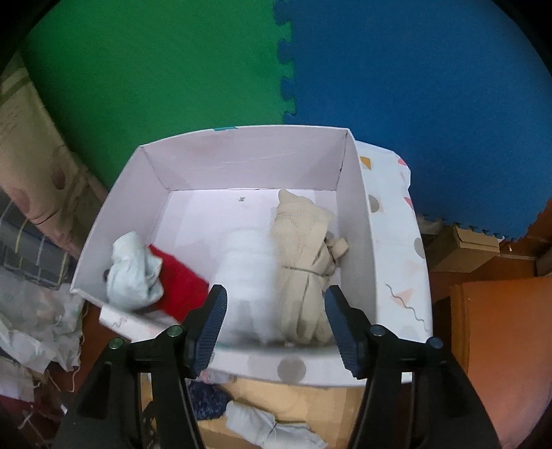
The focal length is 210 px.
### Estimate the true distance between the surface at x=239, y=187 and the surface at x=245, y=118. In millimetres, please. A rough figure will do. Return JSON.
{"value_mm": 179}

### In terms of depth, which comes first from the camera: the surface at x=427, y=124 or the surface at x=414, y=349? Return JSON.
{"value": "surface at x=414, y=349"}

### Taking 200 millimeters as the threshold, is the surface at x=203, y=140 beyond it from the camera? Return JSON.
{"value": true}

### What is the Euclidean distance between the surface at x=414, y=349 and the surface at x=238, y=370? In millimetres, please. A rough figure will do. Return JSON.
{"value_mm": 204}

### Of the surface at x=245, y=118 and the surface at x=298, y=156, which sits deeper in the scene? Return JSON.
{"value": "surface at x=245, y=118"}

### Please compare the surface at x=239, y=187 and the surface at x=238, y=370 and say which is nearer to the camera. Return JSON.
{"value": "surface at x=238, y=370"}

